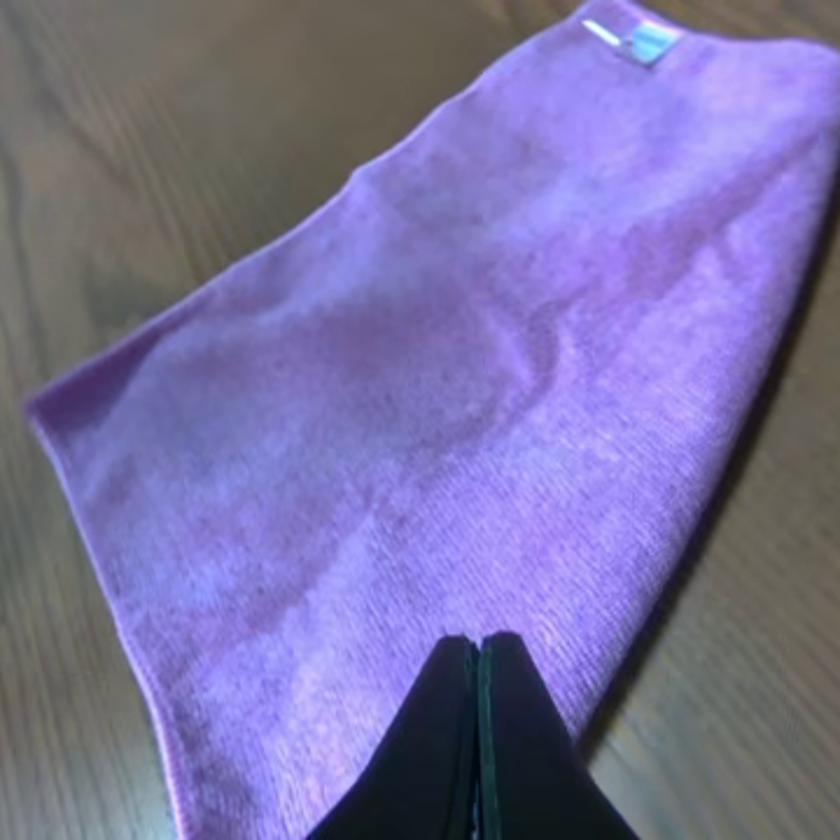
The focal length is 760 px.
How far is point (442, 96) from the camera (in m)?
0.328
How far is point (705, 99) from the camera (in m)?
0.267
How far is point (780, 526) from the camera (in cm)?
20.3
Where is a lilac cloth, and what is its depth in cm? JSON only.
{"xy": [386, 453], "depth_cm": 24.1}
